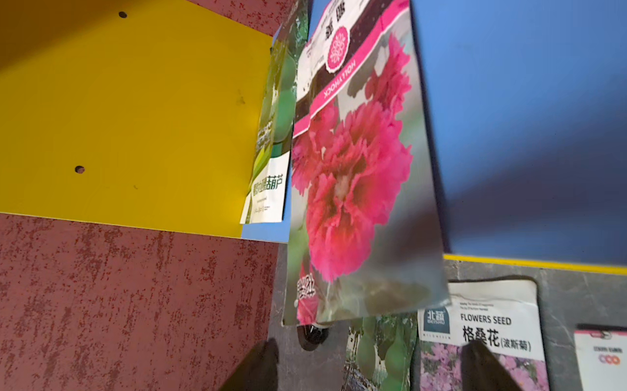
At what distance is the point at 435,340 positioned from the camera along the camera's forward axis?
261 millimetres

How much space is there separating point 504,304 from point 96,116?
13.17 inches

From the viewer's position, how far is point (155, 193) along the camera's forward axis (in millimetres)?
302

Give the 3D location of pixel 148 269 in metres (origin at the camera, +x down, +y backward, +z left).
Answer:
(0.120, -0.642, 0.284)

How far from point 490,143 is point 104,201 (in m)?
0.293

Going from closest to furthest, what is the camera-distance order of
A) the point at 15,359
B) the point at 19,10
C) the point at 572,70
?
the point at 572,70 < the point at 19,10 < the point at 15,359

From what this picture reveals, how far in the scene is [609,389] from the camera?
6.07 inches

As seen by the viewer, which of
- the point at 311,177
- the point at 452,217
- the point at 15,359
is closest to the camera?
the point at 452,217

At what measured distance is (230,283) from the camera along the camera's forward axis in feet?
2.281

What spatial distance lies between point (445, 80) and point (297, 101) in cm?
13.7

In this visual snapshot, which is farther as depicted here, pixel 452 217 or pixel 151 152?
pixel 151 152

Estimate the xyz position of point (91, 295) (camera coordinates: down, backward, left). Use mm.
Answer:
(149, -605, 350)

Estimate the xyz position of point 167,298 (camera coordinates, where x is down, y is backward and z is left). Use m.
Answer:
(0.169, -0.646, 0.253)

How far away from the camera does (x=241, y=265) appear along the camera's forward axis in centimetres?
70.8

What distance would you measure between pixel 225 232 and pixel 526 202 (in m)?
0.283

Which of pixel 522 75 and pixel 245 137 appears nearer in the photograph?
pixel 522 75

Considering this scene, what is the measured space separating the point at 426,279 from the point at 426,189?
25 millimetres

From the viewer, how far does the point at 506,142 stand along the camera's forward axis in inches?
3.07

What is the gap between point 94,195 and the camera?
0.938ft

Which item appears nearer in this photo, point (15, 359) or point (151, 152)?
point (151, 152)

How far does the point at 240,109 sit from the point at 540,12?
295 mm

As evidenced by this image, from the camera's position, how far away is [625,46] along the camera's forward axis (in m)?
0.055

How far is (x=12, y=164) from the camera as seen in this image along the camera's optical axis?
0.879ft
